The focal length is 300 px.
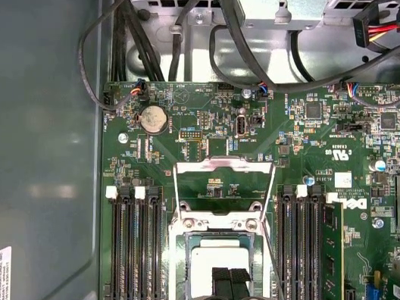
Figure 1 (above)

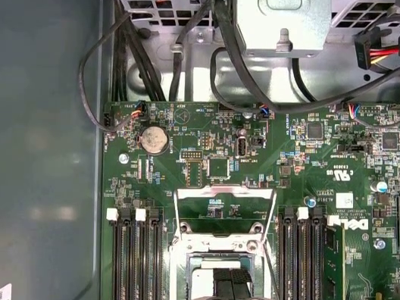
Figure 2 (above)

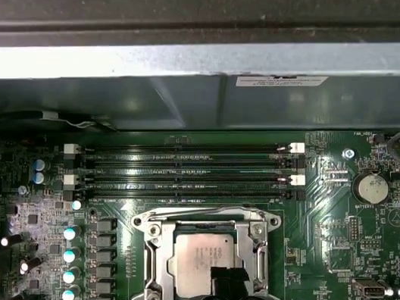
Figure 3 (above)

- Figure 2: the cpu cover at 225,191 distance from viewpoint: 22.7 cm
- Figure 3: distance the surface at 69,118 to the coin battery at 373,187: 20.3 cm
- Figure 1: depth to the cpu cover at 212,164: 22.4 cm
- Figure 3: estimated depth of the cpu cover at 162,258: 20.0 cm
